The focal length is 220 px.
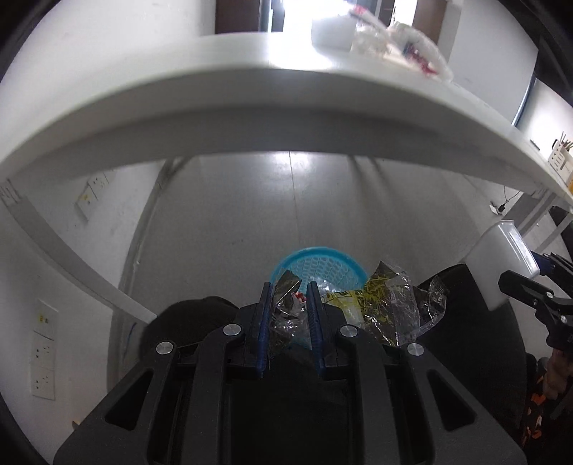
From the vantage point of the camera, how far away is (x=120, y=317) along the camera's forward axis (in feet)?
1.934

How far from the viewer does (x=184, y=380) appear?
0.203 feet

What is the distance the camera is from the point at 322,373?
0.210ft

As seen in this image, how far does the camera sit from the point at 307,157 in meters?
1.264

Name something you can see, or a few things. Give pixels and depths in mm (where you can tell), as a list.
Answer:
- crinkled clear wrapper [387,304]
- grey floor [250,214]: 970 mm
- blue mesh basket [318,264]

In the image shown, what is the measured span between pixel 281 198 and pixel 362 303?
0.927m

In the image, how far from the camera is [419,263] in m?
0.889

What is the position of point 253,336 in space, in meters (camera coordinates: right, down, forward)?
(-0.014, 0.038, 0.077)

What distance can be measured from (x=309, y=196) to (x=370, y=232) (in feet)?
1.124

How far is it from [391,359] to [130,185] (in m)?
0.981

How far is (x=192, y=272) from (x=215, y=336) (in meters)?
0.789

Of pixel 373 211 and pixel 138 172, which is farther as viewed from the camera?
pixel 373 211

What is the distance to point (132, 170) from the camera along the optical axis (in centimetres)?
71.7

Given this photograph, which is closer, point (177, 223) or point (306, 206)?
point (177, 223)

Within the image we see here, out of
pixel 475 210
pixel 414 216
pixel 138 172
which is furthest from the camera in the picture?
pixel 475 210

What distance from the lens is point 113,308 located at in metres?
0.429

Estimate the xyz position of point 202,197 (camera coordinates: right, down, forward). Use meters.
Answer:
(-0.424, -0.189, 1.004)

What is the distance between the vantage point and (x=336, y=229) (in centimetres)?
96.0
